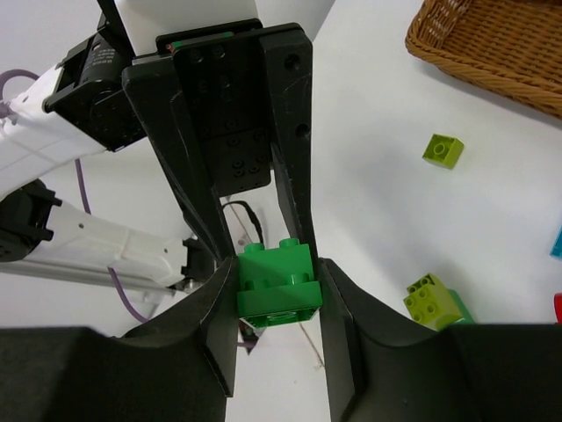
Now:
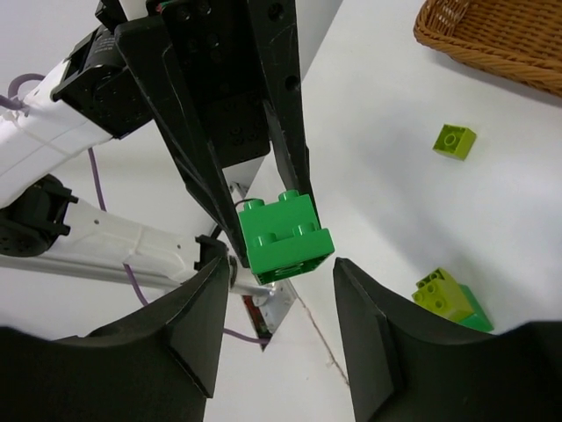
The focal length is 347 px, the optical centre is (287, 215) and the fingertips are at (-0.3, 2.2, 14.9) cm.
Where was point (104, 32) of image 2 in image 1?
[102, 41]
